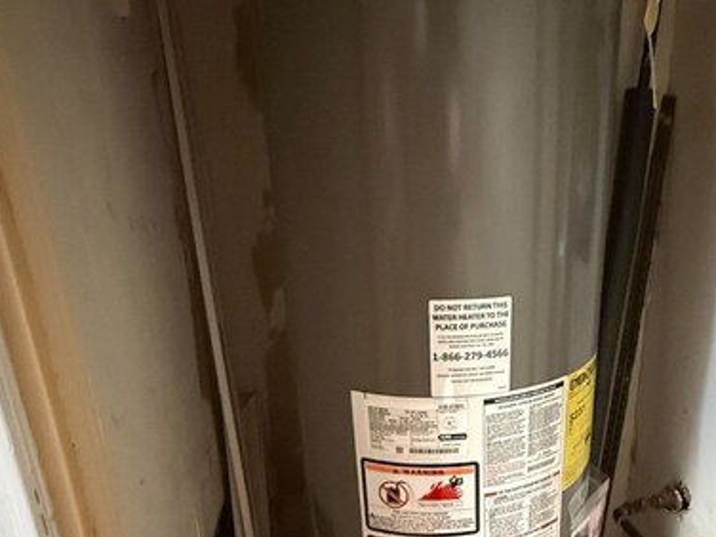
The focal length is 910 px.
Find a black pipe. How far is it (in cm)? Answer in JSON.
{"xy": [638, 159], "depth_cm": 141.1}
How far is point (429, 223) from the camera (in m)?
1.109
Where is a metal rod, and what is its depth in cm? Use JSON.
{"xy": [635, 288], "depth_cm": 166.4}
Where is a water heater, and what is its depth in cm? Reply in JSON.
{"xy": [435, 204], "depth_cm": 109.9}
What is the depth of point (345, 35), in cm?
104.0
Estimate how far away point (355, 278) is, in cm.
115.4
